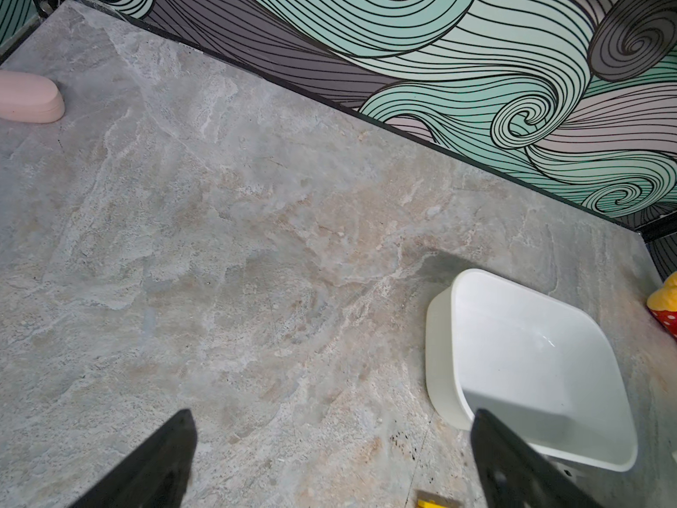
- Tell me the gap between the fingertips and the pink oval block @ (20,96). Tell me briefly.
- The pink oval block @ (20,96) is located 398 millimetres from the end effector's fingertips.
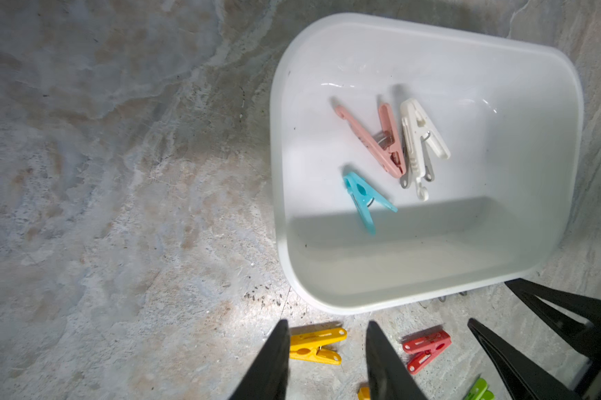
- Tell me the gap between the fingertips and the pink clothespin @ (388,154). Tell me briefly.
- The pink clothespin @ (388,154) is located 146 millimetres from the end effector's fingertips.
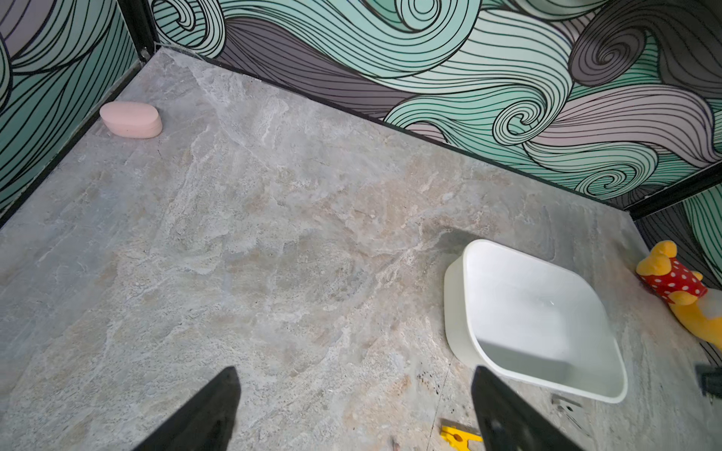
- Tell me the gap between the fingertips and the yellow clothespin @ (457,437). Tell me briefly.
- The yellow clothespin @ (457,437) is located 287 millimetres from the end effector's fingertips.
